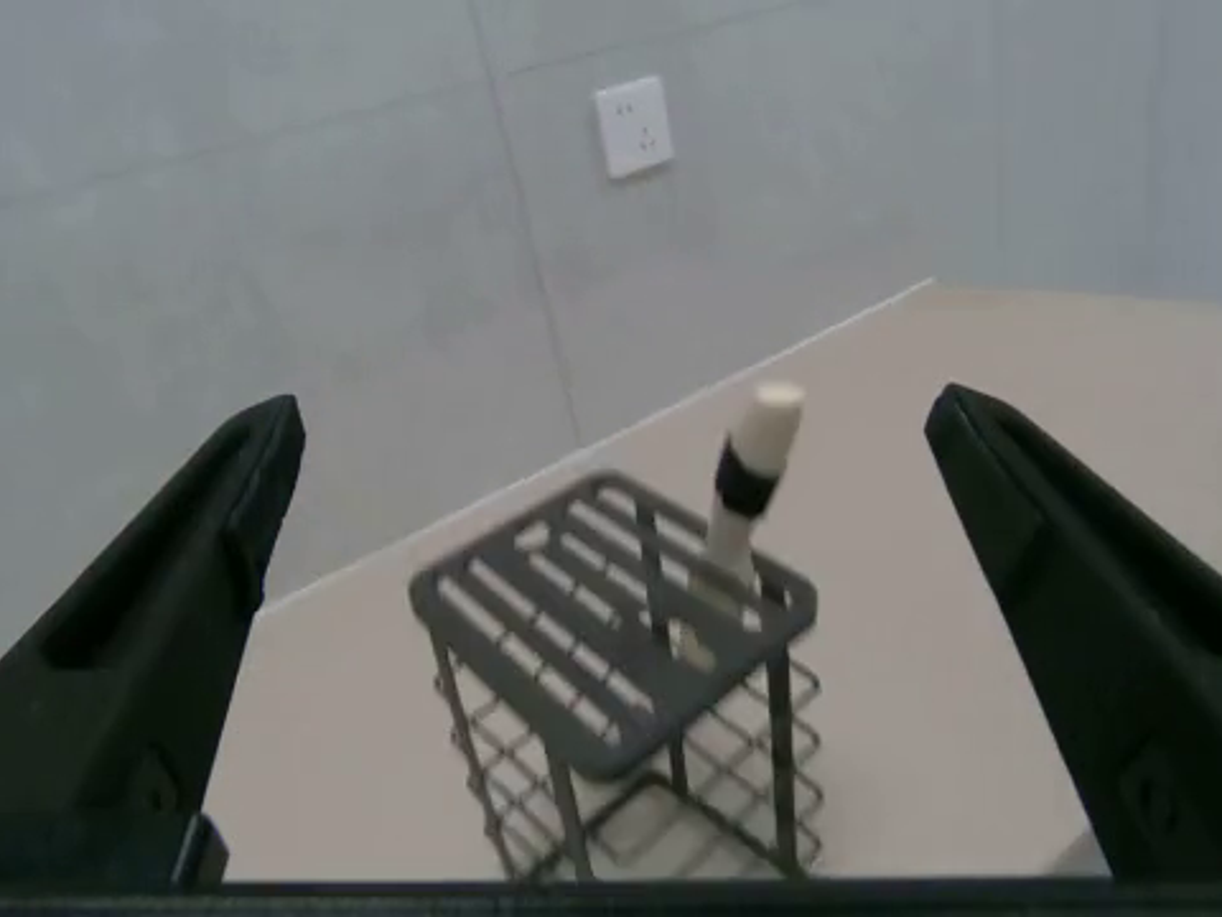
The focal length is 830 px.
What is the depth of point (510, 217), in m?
0.808
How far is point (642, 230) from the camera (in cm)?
89.7
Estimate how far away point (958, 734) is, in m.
0.485
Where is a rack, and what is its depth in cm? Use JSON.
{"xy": [566, 612], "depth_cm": 31.4}
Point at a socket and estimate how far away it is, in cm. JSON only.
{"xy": [632, 126], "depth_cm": 85.4}
